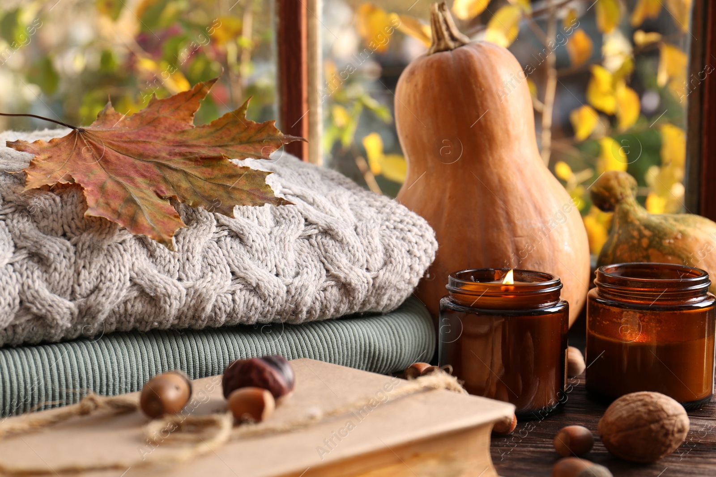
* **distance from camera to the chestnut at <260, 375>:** 44 centimeters
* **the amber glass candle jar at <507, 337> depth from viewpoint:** 51 centimeters
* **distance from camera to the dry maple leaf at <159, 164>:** 52 centimeters
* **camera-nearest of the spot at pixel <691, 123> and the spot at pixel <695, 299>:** the spot at pixel <695, 299>
